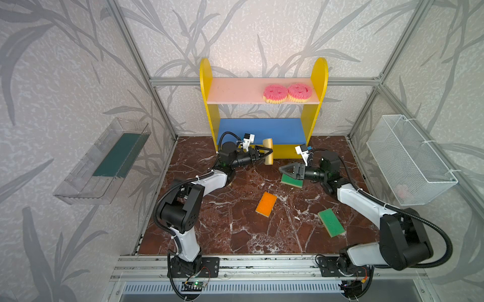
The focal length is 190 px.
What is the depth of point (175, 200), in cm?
52.7
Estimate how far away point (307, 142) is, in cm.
100.7
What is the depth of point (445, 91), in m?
0.67
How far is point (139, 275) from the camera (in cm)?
74.2
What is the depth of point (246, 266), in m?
0.77
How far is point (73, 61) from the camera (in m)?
0.58
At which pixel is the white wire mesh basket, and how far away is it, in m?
(418, 175), 0.625 m
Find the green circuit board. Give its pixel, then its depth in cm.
(200, 284), 71.5 cm
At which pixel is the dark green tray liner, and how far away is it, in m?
(125, 152), 0.661 m
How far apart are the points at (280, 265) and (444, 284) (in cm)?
59.0
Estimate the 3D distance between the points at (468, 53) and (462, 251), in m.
0.65
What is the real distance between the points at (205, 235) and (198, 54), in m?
0.84
